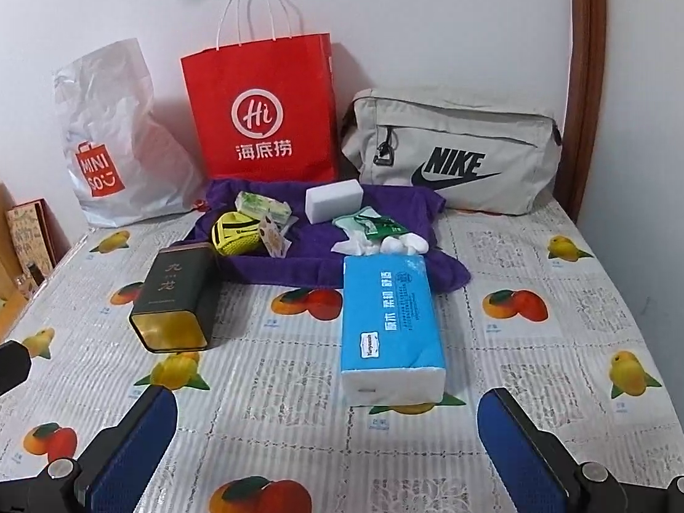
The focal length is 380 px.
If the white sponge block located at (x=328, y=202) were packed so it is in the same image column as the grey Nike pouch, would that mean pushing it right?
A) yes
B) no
A
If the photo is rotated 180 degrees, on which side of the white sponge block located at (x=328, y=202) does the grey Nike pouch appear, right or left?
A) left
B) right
A
